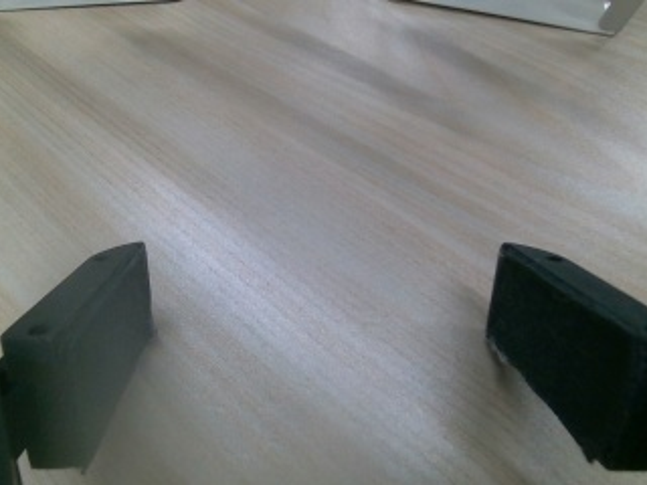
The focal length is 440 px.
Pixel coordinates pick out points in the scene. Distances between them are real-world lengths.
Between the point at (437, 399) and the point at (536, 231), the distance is 5 centimetres.
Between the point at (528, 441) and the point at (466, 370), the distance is 2 centimetres.
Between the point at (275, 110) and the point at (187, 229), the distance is 5 centimetres.
